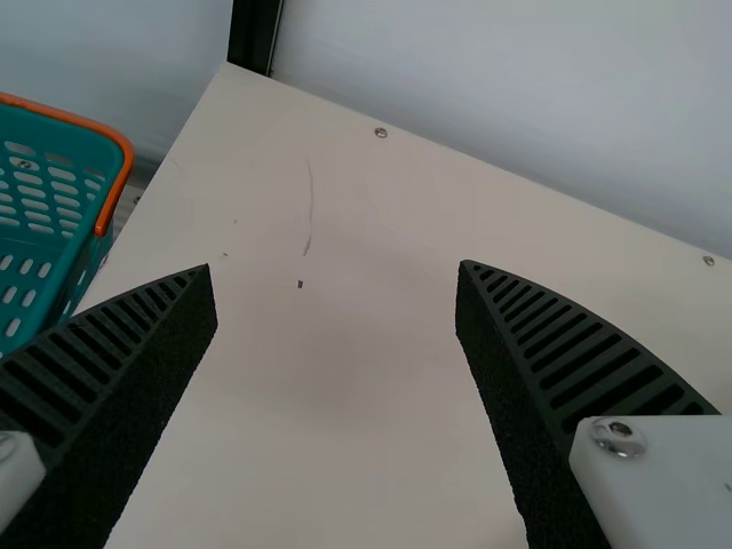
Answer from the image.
Measured from the camera, the closer of the spot at pixel (164, 22) and the spot at pixel (78, 404) is the spot at pixel (78, 404).
Measured from the camera, the closer of the spot at pixel (116, 65) and the spot at pixel (415, 252) is the spot at pixel (415, 252).
Measured from the camera, the closer of the spot at pixel (124, 120) and the spot at pixel (485, 71) is the spot at pixel (485, 71).
